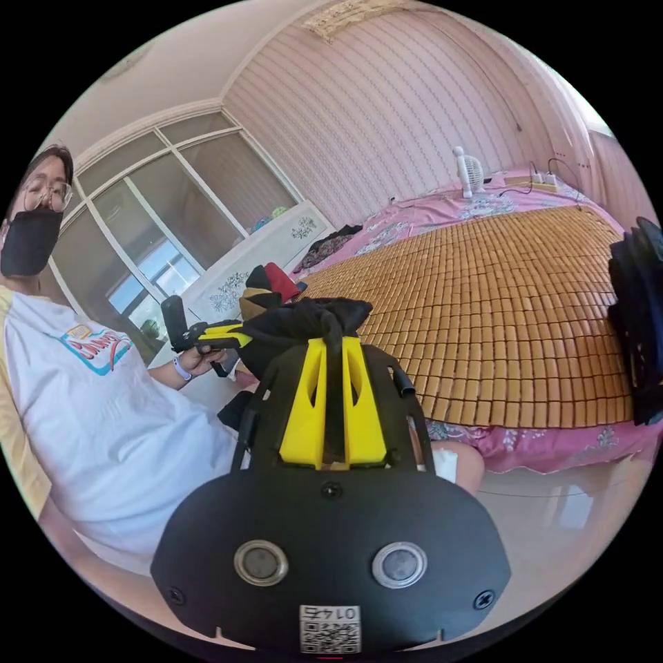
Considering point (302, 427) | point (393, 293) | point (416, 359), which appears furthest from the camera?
point (393, 293)

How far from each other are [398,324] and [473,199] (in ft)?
3.083

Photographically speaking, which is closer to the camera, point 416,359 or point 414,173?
point 416,359

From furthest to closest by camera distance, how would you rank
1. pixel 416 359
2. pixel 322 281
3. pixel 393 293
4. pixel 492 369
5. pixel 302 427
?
pixel 322 281 → pixel 393 293 → pixel 416 359 → pixel 492 369 → pixel 302 427

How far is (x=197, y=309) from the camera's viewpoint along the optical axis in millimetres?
1263

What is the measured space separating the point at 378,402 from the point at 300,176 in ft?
8.333

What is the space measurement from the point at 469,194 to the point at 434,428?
1217 millimetres

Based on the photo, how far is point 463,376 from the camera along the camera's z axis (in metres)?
0.289

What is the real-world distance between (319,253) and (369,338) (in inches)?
50.42

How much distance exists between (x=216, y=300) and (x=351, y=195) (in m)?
1.727

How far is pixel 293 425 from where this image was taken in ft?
0.220

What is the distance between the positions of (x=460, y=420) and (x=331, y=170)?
2297 millimetres

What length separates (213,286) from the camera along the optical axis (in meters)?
1.335

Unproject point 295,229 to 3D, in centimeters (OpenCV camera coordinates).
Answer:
(-36.3, -113.3, 185.0)

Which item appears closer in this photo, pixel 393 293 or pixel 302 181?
pixel 393 293

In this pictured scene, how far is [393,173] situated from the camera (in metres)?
1.358

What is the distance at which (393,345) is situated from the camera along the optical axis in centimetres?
43.8

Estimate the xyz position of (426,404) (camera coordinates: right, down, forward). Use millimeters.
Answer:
(169, 118, 298)

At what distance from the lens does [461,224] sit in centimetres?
61.5

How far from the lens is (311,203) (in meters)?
2.014

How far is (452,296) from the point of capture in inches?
16.83

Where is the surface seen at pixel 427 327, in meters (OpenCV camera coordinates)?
(0.226, -0.020, 0.412)
